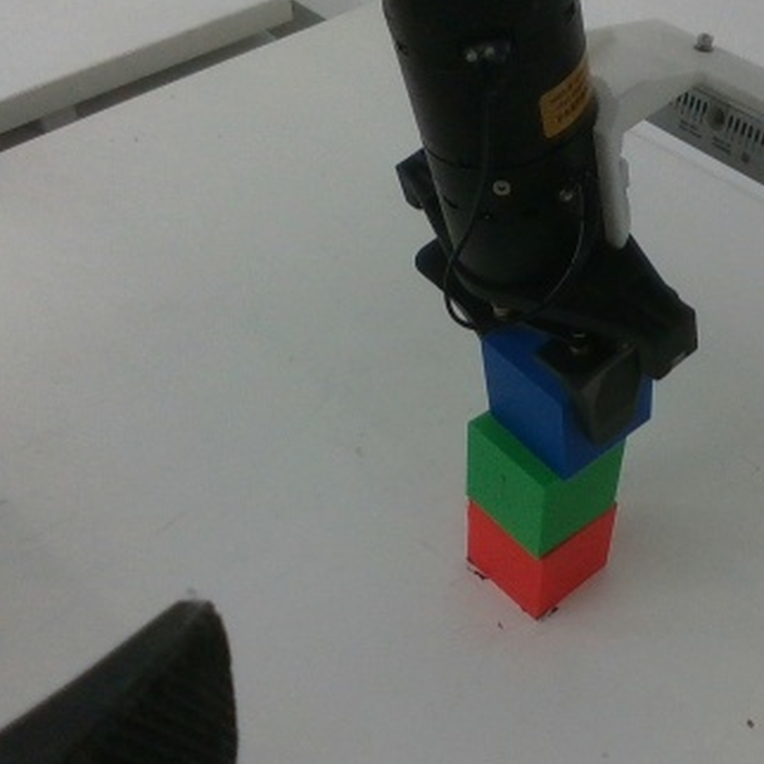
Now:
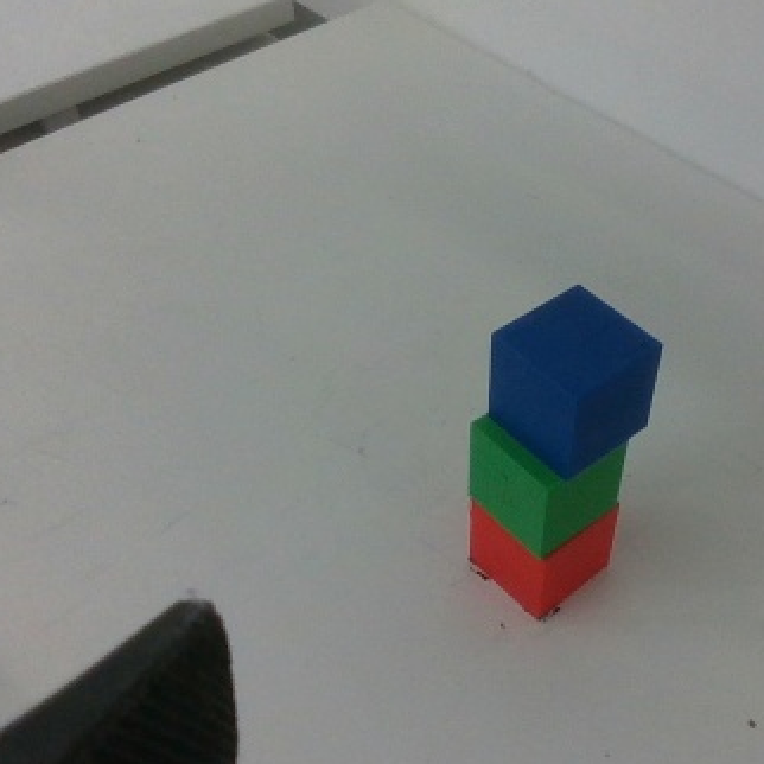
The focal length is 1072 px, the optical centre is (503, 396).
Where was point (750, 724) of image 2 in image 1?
[749, 724]
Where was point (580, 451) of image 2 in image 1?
[576, 452]
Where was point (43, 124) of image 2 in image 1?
[41, 124]
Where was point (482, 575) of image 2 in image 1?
[480, 575]
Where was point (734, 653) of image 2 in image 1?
[732, 653]
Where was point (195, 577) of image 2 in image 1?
[193, 577]
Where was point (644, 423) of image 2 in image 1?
[641, 423]
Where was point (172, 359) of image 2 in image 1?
[169, 359]
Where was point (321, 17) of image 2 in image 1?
[320, 16]
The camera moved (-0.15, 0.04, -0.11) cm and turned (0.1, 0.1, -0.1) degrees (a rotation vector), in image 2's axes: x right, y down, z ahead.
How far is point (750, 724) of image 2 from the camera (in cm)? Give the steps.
Match in image 1: (749, 724)
Lens distortion: small
Corrected for the turn = (749, 724) rotated by (-0.1, -0.1, 0.1) degrees = (747, 726)
Shift in x = 747 − 750 = -3 px, too small to triangulate
Depth by eye ≈ 48.6 cm
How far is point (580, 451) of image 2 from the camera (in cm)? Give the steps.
Match in image 1: (576, 452)
Lens distortion: small
Corrected for the turn = (576, 452) rotated by (-0.1, -0.1, 0.1) degrees = (574, 454)
Shift in x = 574 − 580 = -6 px, too small to triangulate
Depth by eye ≈ 43.1 cm
